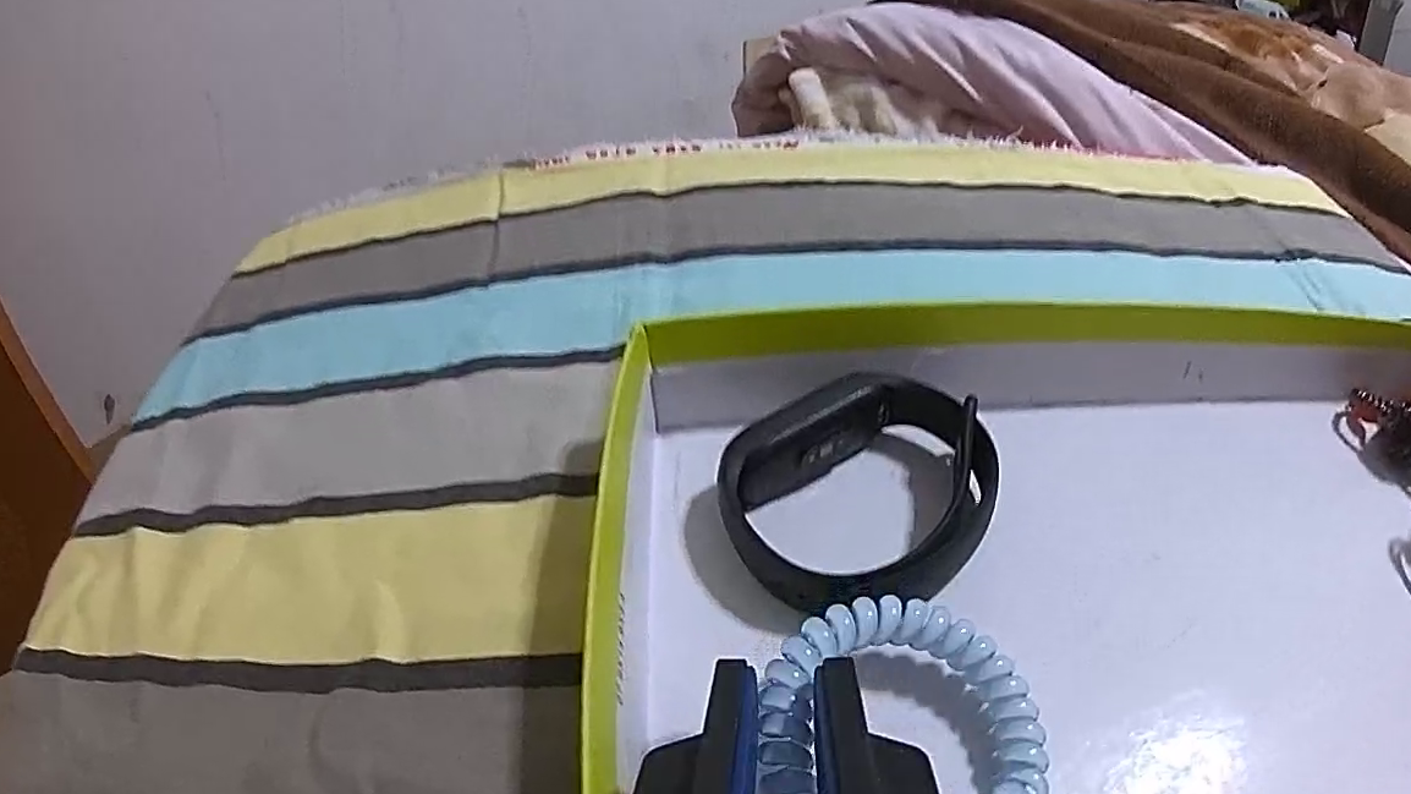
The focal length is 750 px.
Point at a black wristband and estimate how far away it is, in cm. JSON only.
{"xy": [835, 422], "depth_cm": 17.5}
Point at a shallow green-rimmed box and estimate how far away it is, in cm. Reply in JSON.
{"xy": [1250, 699], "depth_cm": 13.9}
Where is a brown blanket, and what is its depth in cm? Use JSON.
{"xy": [1351, 102], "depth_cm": 55.2}
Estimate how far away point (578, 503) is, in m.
0.179
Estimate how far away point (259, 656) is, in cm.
14.3
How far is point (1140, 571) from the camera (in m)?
0.163
